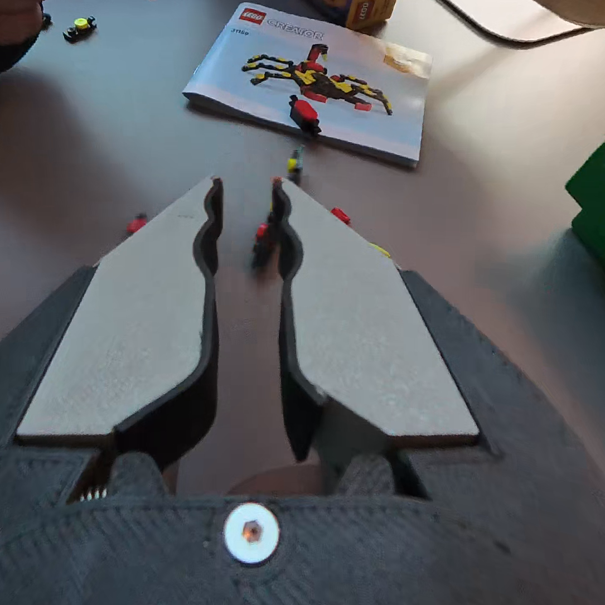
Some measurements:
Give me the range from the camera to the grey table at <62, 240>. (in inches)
7.3 inches.
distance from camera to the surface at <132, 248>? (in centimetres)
It's roughly 9.6 centimetres from the lens.
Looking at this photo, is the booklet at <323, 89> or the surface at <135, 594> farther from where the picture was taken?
the booklet at <323, 89>
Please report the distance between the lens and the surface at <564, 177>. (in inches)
Approximately 10.1 inches.
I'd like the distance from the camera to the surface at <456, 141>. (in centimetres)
It's 25.6 centimetres away.
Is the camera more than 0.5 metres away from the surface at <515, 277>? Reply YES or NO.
NO.
